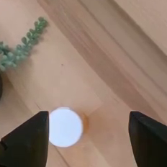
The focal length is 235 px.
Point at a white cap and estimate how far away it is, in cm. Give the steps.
Position in the image: (65, 127)
Opposite edges: (67, 107), (67, 147)
Apparent span = 147 - 107 = 40 px
True span: about 4.5 cm
Depth = focal length * true span / apparent span = 235 * 4.5 / 40 = 26.4 cm
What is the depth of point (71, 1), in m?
0.36
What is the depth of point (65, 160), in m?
0.33
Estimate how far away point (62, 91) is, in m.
0.34
